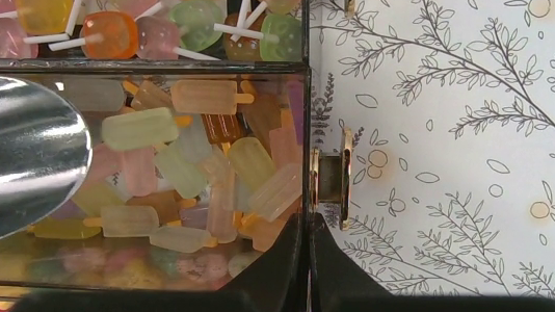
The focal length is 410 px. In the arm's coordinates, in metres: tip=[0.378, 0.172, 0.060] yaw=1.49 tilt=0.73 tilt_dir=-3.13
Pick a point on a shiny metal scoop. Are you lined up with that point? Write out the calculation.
Shiny metal scoop: pixel (33, 138)
Going straight down, the gripper lands at: (315, 196)
Error right in the image ≈ -0.104 m
Error up in the image ≈ 0.030 m
Image right, in the arm's axes = (cos(yaw), sin(yaw)) = (cos(1.49), sin(1.49)) = (0.081, 0.997)
Image up, in the arm's axes = (-sin(yaw), cos(yaw)) = (-0.997, 0.081)
Move = error right × image right + error up × image up = -0.104 × (0.081, 0.997) + 0.030 × (-0.997, 0.081) = (-0.038, -0.101) m
Goal = tip + move = (0.378, 0.172) + (-0.038, -0.101) = (0.340, 0.071) m
Length of the move = √((-0.038)² + (-0.101)²) = 0.108 m
Lined up (within 0.02 m)? 0.108 ≥ 0.02, so no
